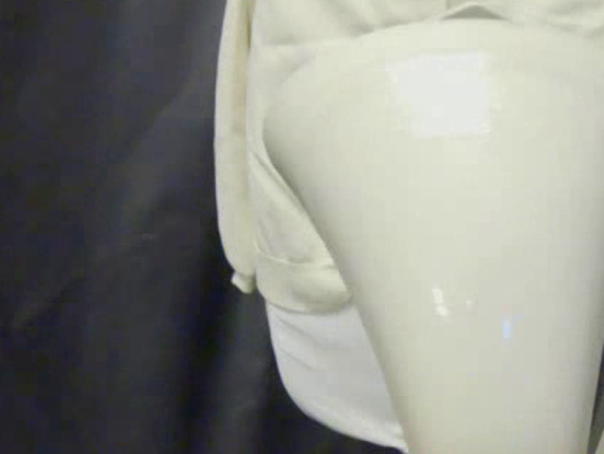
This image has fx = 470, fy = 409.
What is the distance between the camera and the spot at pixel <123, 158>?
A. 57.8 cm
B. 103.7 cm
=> A
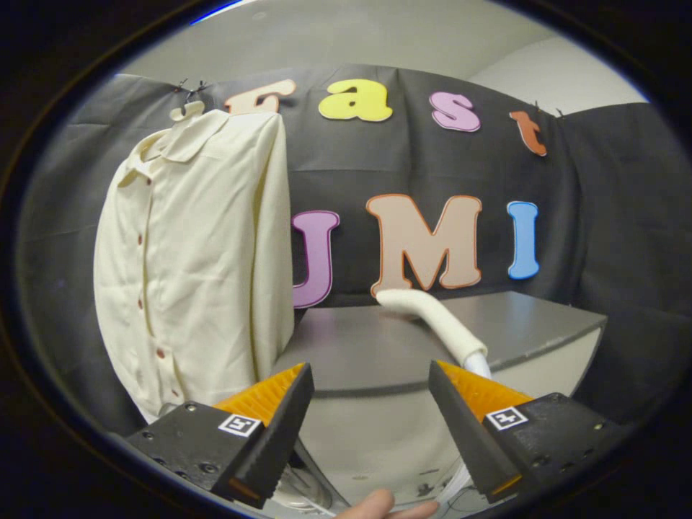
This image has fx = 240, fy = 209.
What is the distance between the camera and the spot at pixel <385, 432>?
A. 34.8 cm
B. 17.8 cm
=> B
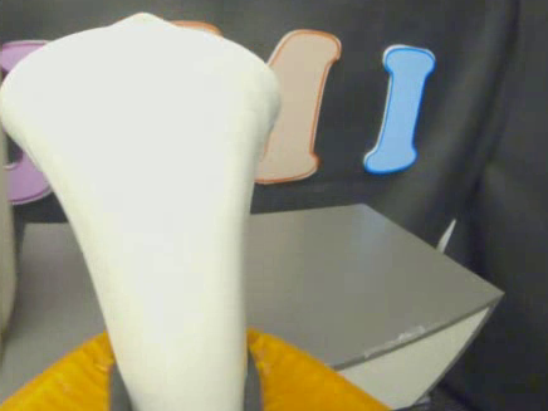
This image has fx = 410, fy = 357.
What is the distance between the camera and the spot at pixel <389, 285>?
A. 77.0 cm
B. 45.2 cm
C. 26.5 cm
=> B
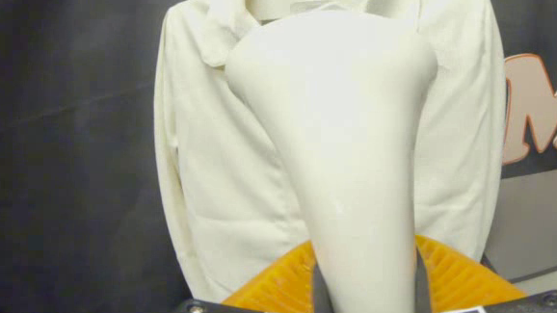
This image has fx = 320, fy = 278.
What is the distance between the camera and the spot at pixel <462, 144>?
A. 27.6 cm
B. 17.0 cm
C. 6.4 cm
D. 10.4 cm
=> A
